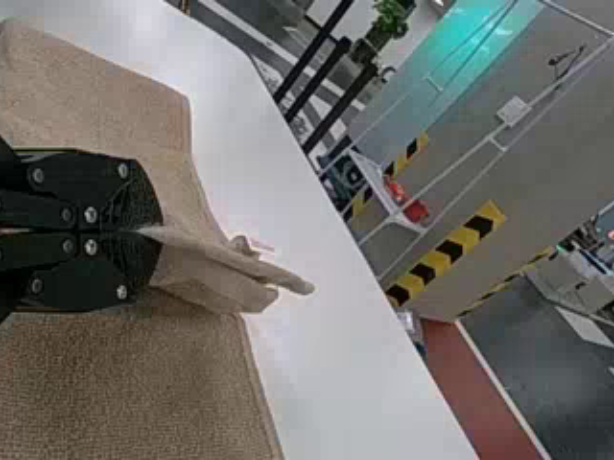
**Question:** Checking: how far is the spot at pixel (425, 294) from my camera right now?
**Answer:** approx. 7.8 feet

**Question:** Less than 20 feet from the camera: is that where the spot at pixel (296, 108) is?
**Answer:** yep

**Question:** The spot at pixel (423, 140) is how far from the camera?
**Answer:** approx. 7.9 feet

